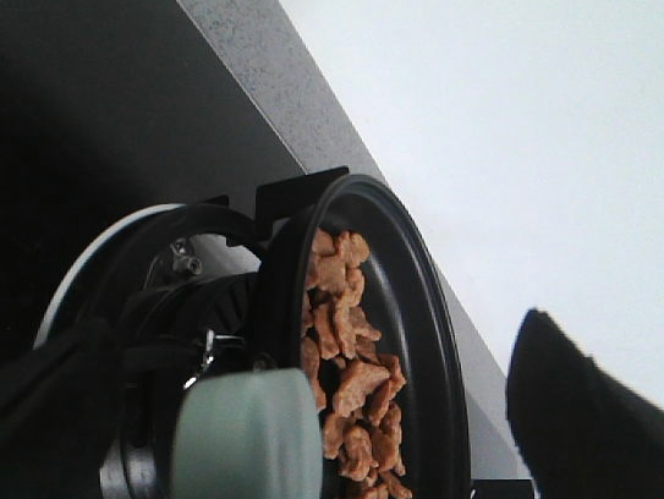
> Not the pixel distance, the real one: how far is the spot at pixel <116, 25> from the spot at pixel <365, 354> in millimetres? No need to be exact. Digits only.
170
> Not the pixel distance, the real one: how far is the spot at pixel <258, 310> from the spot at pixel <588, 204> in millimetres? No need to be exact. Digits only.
422
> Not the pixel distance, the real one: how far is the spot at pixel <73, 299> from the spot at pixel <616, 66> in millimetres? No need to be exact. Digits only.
369
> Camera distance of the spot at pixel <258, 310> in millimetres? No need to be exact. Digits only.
172
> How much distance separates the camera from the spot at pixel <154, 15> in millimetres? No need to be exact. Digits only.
274
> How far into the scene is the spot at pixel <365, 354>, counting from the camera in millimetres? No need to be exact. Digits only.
230
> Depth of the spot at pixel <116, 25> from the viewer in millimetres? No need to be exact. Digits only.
251
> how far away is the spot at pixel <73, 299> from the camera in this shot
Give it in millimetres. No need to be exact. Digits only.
197
